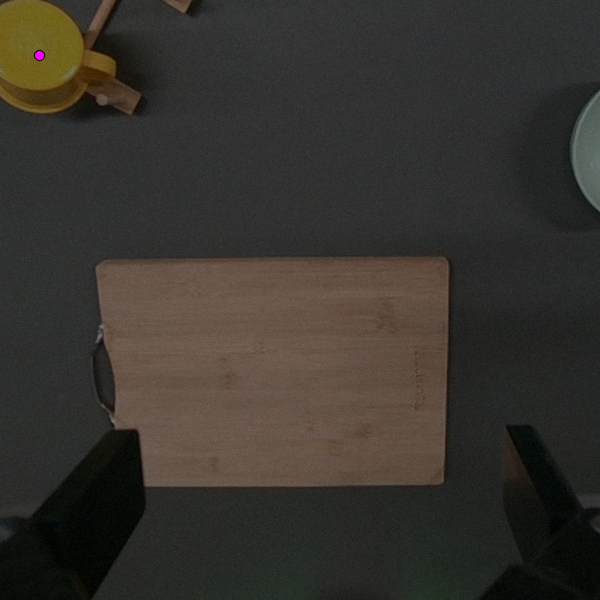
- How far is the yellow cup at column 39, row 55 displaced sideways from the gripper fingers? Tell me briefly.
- 22.6 cm left, roughly.
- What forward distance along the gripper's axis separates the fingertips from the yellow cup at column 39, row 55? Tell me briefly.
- Still 29.6 cm.
